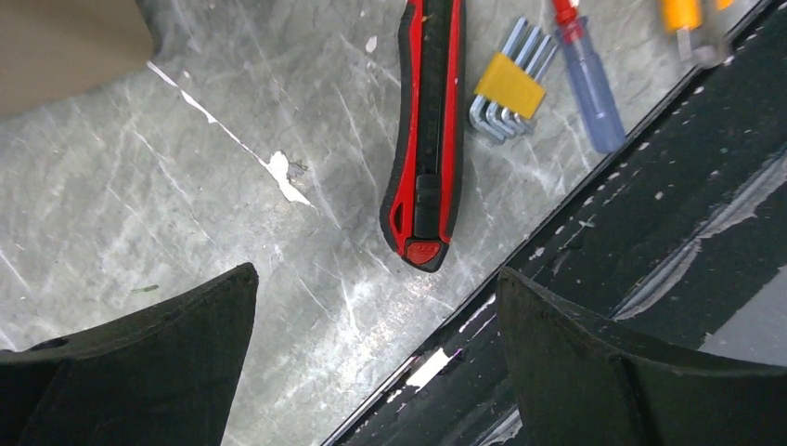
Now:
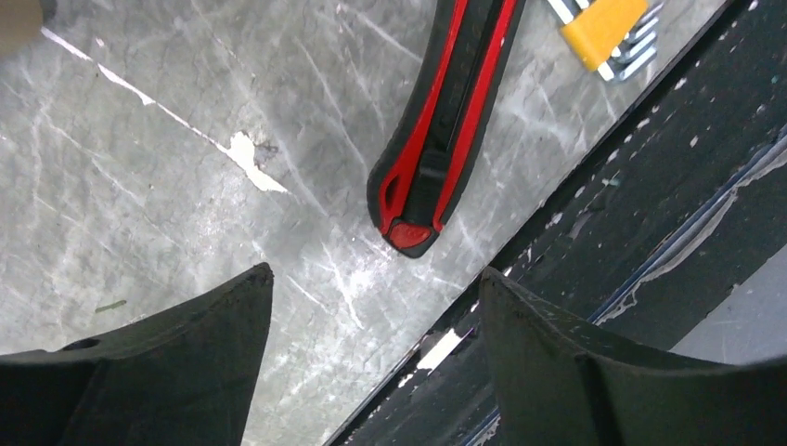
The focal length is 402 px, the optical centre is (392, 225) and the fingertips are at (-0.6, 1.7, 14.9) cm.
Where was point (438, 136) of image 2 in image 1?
[426, 164]
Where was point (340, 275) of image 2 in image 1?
[345, 283]
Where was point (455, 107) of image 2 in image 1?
[434, 140]
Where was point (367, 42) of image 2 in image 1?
[388, 91]
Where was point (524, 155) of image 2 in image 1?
[511, 193]
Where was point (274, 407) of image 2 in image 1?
[268, 409]
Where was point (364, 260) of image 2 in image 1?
[367, 272]
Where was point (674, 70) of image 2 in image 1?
[641, 134]
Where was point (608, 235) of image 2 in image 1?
[586, 272]
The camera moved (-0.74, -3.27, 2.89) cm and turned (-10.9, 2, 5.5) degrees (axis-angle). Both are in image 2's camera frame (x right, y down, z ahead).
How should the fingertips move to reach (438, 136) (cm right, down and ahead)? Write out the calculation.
Match in image 1: (426, 164)
Lens distortion: small
With the camera's turn undone = (426, 164) rotated by (10.9, -2, -5.5) degrees = (403, 80)
Parallax in y = 80 - 136 = -56 px
Pixels from centre = 80 - 225 = -145 px
Depth = (focal length * move down - pixels from centre * move ahead) / parallax = (402 * (-3.27) - (-145) * 2.89) / (-56) = (-1314.54 - (-419.05)) / (-56) = -895.49 / (-56) = 16.0 cm
Right of the camera = (x - centre x) * depth / focal length = (438 - 392) * 16.0 / 402 = 1.8 cm
Down from the camera = (y - centre y) * depth / focal length = (136 - 225) * 16.0 / 402 = -3.5 cm
Offset = (right, down, depth) - fingertips = (1.8, -3.5, 16.0) - (-0.6, 1.7, 14.9) = (2.4, -5.2, 1.1) cm
Would closing now pinch that exact spot? no
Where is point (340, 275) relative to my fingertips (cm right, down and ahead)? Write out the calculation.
Match in image 1: (345, 283)
Lens distortion: small
With the camera's turn undone = (345, 283) rotated by (10.9, -2, -5.5) degrees = (333, 211)
Parallax in y = 211 - 275 = -64 px
Pixels from centre = 211 - 225 = -14 px
Depth = (focal length * move down - pixels from centre * move ahead) / parallax = (402 * (-3.27) - (-14) * 2.89) / (-64) = (-1314.54 - (-40.46)) / (-64) = -1274.08 / (-64) = 19.9 cm
Right of the camera = (x - centre x) * depth / focal length = (340 - 392) * 19.9 / 402 = -2.6 cm
Down from the camera = (y - centre y) * depth / focal length = (275 - 225) * 19.9 / 402 = 2.5 cm
Offset = (right, down, depth) - fingertips = (-2.6, 2.5, 19.9) - (-0.6, 1.7, 14.9) = (-2.0, 0.8, 5.0) cm
Would closing now pinch that exact spot? no
